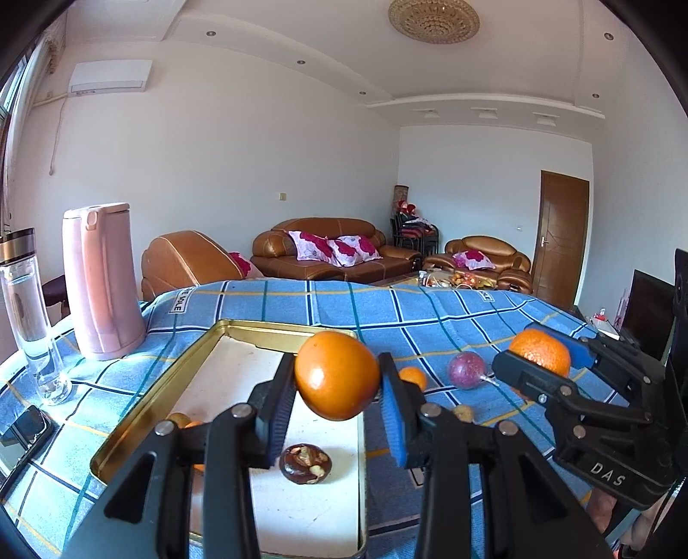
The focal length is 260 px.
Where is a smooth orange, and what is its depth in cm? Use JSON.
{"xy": [335, 369], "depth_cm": 9.5}
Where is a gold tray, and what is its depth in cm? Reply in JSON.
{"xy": [287, 338], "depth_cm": 35.2}
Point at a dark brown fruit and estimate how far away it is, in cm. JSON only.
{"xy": [304, 462], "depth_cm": 16.7}
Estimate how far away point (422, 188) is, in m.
4.13
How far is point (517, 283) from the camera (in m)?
2.65
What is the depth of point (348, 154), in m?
3.37
